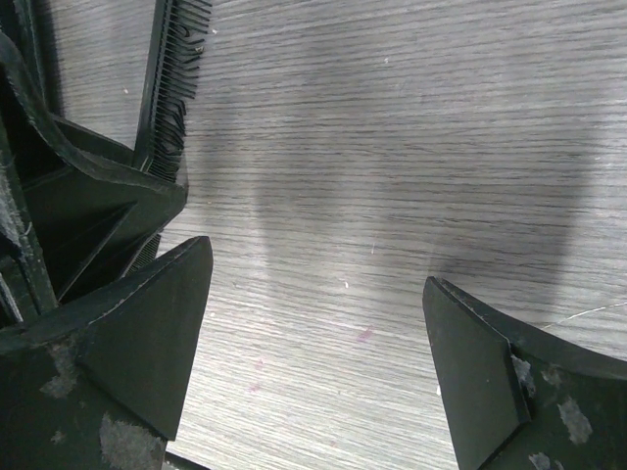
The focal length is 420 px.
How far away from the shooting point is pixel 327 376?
190 millimetres

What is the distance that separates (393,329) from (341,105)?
0.09 meters

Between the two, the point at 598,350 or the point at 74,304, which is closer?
the point at 74,304

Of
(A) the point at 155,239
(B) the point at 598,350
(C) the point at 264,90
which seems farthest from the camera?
(A) the point at 155,239

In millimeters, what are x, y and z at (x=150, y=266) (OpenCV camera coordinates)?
(-48, 9, 126)

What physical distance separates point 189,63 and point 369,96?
78 mm

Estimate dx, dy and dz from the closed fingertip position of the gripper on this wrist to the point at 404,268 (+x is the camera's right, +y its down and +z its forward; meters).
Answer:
(0.035, -0.005, 0.009)

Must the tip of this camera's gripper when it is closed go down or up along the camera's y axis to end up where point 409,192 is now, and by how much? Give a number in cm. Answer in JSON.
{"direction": "up", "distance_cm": 3.2}

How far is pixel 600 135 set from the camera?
119mm

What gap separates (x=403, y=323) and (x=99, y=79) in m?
0.17

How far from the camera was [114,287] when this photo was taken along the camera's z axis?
114 millimetres

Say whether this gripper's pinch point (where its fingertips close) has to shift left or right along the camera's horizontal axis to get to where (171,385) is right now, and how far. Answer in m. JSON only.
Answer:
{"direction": "left", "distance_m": 0.039}

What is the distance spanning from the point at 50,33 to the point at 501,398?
240 millimetres

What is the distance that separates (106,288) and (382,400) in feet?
0.40

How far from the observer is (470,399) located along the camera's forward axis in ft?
0.34

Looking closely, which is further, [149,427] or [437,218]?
[437,218]

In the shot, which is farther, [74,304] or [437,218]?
[437,218]

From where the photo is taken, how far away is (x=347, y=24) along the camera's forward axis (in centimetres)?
14.1

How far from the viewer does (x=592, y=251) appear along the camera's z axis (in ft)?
0.42

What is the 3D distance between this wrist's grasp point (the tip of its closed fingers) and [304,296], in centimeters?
3.4

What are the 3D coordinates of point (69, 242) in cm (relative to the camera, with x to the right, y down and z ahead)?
(-7.8, 0.2, 13.6)

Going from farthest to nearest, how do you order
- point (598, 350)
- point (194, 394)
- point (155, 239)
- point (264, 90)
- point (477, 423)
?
point (194, 394)
point (155, 239)
point (264, 90)
point (598, 350)
point (477, 423)

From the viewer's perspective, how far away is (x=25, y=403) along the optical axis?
61mm

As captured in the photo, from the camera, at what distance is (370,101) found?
0.476 ft

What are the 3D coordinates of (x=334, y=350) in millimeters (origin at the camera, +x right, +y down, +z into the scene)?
(9, 50, 184)

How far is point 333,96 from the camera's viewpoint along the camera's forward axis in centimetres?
15.0

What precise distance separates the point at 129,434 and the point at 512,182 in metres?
0.13
